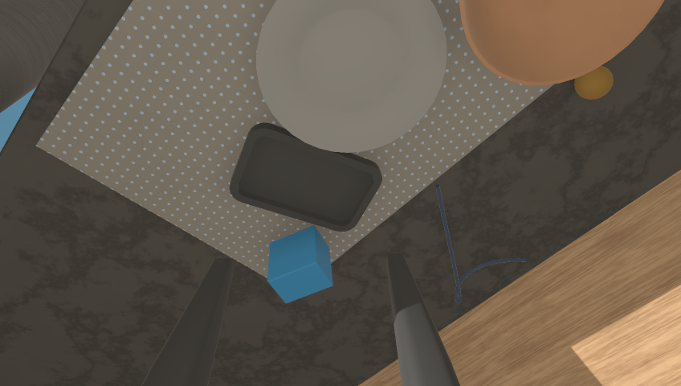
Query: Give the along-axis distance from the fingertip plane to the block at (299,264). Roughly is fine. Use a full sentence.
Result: For the fingertips to be even with the block at (299,264), the arm must advance 198 millimetres.
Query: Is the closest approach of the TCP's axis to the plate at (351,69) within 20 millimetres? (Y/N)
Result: N
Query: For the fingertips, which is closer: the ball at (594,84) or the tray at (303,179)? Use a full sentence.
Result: Of the tray at (303,179) and the ball at (594,84), the fingertips are closer to the tray.
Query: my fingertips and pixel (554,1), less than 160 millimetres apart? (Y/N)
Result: N
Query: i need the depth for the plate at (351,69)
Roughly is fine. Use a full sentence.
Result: The distance between the lens and the plate at (351,69) is 368 millimetres.
